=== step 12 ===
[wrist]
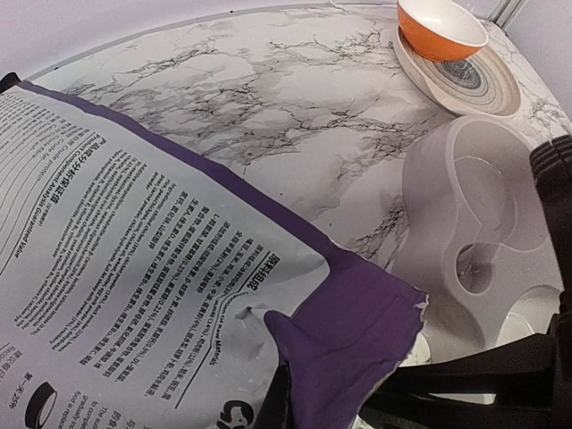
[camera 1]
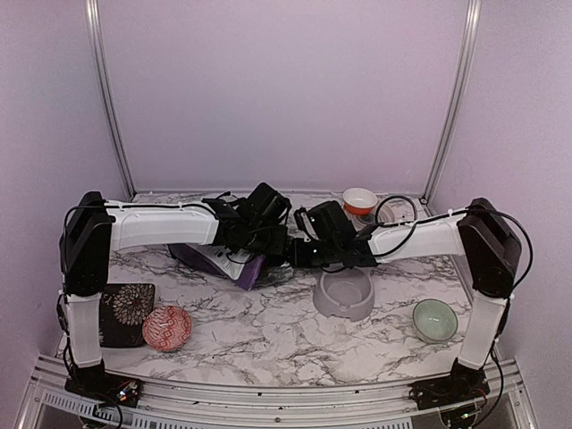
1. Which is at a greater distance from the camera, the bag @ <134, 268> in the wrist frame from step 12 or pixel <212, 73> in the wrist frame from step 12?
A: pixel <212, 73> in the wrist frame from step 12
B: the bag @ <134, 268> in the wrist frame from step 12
A: pixel <212, 73> in the wrist frame from step 12
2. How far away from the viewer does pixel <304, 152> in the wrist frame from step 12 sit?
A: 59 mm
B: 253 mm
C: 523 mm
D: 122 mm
B: 253 mm
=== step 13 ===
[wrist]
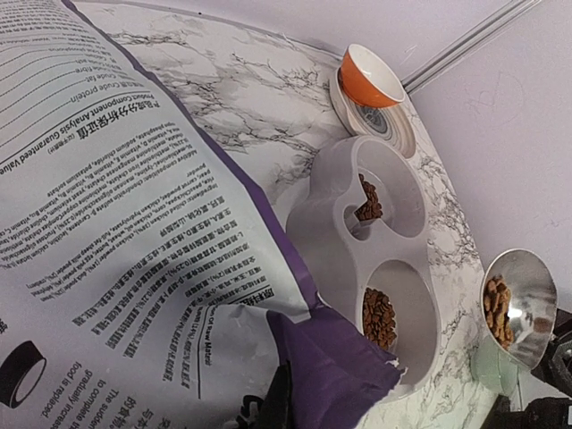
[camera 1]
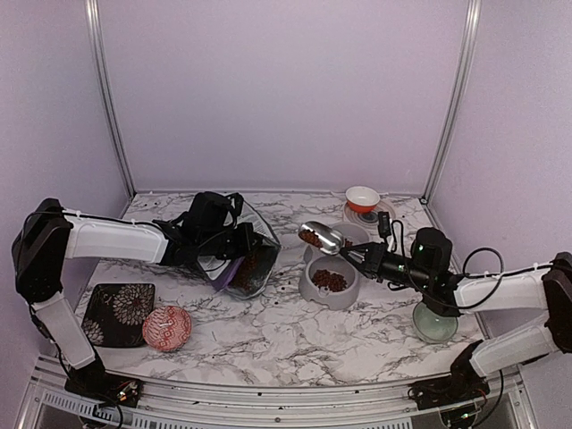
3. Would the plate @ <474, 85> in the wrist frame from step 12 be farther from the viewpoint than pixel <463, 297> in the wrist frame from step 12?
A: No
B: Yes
B: Yes
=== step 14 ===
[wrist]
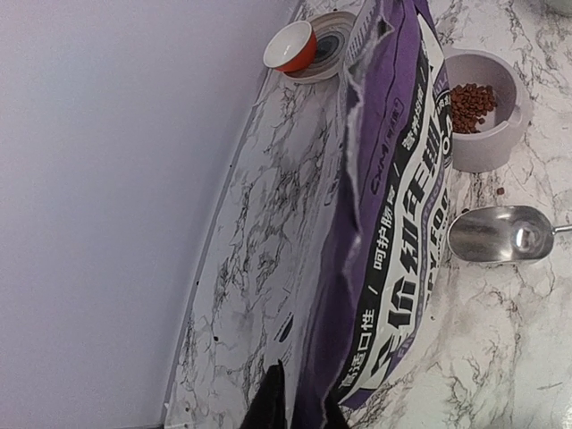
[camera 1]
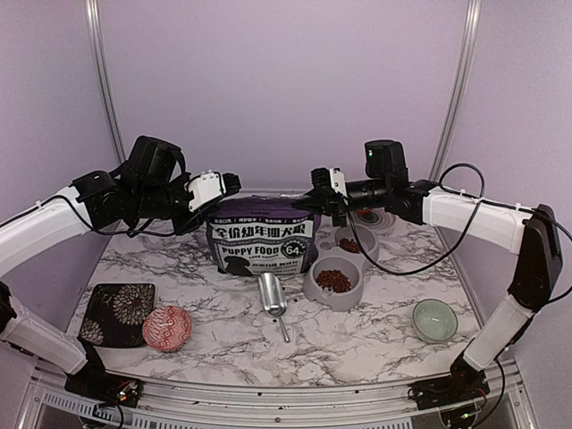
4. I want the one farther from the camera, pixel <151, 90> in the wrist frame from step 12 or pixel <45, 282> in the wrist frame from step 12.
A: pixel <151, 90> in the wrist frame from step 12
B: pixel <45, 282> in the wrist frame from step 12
A: pixel <151, 90> in the wrist frame from step 12
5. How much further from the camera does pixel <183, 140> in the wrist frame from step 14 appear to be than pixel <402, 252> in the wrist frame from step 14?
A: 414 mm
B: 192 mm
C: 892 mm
A: 414 mm
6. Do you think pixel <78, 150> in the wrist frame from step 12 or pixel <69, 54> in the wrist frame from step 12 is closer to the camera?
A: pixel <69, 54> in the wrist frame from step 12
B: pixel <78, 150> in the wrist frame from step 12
B: pixel <78, 150> in the wrist frame from step 12
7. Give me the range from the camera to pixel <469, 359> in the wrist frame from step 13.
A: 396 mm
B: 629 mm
A: 396 mm
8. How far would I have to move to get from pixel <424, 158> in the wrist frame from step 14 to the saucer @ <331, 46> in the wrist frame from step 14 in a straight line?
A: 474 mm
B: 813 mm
A: 474 mm
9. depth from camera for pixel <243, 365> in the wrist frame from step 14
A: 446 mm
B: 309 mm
A: 446 mm
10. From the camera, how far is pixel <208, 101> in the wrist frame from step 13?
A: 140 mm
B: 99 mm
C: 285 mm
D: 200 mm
C: 285 mm
